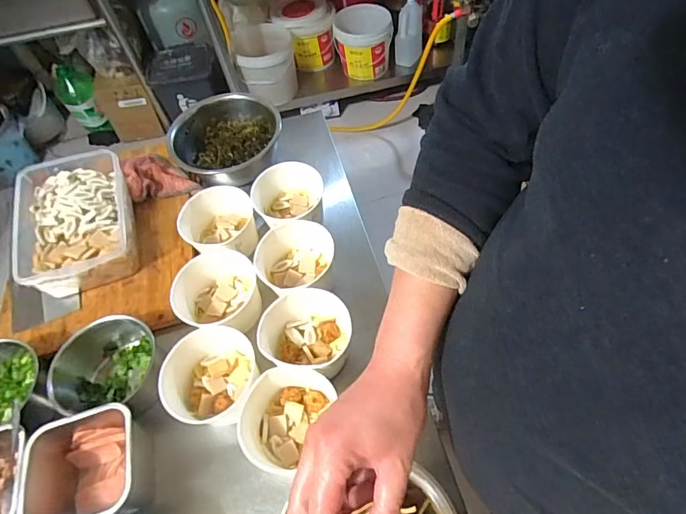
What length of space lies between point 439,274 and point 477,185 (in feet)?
0.275

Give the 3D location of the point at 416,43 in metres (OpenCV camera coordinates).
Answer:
(0.341, -0.982, 1.978)

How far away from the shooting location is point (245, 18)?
6.481 ft

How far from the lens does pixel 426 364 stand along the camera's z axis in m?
0.373

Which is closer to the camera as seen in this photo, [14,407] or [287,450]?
[287,450]

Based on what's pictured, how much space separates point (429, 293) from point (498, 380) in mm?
98

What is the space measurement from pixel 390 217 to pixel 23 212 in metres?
1.310

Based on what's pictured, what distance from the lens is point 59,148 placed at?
215.6 cm

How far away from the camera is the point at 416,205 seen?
1.284 feet

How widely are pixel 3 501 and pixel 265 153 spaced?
0.598 meters

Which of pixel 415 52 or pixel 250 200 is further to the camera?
pixel 415 52

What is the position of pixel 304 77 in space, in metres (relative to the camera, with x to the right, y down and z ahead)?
(-0.168, -0.820, 2.005)

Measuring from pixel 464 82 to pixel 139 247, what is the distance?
626mm

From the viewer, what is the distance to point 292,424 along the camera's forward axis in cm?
61.0

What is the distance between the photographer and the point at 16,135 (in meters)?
1.987

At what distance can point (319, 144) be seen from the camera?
90.9 cm

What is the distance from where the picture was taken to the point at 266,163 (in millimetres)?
830

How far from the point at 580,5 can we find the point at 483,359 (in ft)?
0.740

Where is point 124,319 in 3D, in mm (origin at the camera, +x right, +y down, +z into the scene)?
(-304, 84, 665)

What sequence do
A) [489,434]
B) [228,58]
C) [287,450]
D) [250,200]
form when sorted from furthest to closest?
[228,58]
[250,200]
[287,450]
[489,434]

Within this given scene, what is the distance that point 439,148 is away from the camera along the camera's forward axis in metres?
0.377

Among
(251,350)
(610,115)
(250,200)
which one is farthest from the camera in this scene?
(250,200)

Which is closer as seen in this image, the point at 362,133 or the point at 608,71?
the point at 608,71
